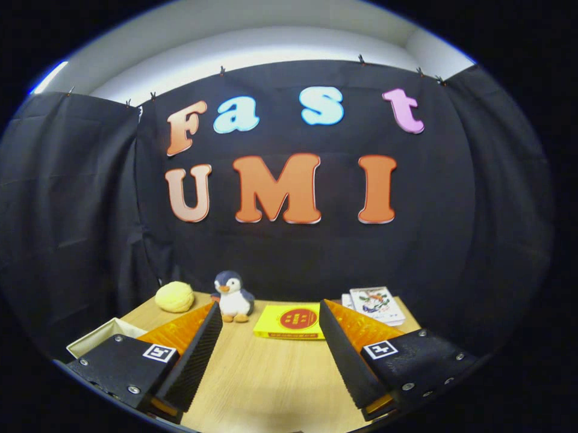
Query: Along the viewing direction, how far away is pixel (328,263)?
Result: Roughly 31.2in.
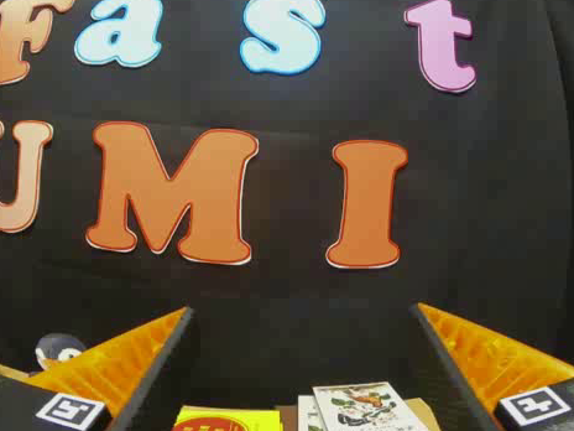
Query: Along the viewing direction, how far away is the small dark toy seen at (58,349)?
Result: Roughly 24.1in.
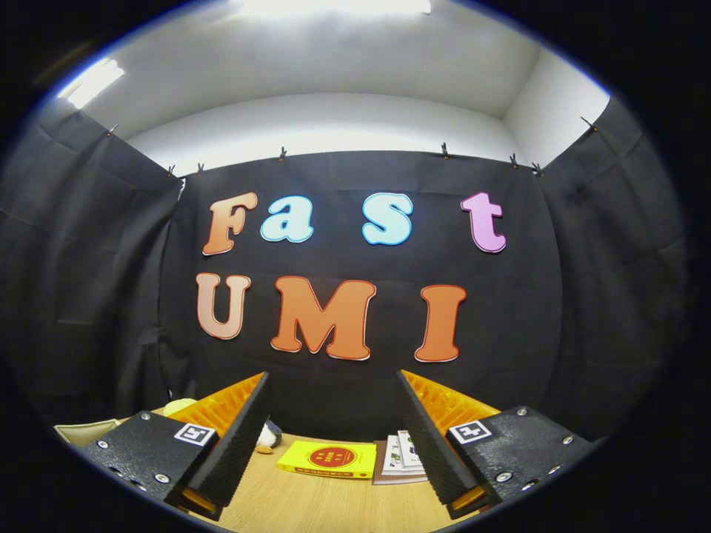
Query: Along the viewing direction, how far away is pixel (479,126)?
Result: Roughly 49.5in.
